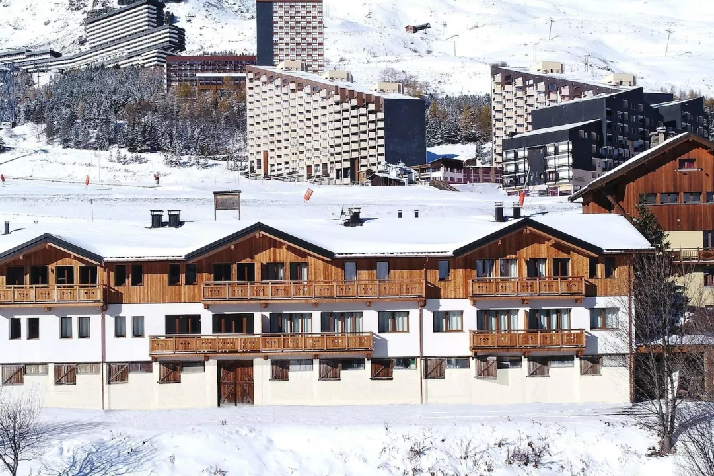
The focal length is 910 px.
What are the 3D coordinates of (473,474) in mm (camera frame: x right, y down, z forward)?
(3895, 7900, 30427)

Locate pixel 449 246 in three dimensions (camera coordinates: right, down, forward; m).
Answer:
(3.70, 0.36, 36.18)

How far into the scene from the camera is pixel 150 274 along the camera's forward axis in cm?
3623

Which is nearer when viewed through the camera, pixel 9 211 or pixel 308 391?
pixel 308 391

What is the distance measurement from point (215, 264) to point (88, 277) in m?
5.07

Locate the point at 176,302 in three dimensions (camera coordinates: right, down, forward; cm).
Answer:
(-719, 256, 3632)

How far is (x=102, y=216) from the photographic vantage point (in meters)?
62.9

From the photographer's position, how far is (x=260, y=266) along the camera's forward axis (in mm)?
36583

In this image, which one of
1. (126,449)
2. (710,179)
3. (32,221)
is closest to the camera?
(126,449)

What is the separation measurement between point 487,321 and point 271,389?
29.5ft

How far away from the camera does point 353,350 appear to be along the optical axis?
35.4 metres

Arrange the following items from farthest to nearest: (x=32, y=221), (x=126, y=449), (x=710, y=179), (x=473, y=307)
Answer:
(x=32, y=221) > (x=710, y=179) > (x=473, y=307) > (x=126, y=449)

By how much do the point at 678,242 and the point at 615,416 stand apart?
1413cm

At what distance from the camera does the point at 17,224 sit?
55864 millimetres

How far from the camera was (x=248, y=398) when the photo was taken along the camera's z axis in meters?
36.2

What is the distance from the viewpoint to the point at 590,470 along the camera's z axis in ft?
101

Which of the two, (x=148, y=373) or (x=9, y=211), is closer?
(x=148, y=373)

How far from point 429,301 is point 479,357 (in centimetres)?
298

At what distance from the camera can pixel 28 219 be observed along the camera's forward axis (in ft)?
197

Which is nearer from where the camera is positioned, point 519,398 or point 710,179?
point 519,398

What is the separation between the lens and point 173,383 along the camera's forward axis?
36.2 meters

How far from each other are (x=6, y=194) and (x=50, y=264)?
3696 centimetres

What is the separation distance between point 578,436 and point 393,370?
7817mm
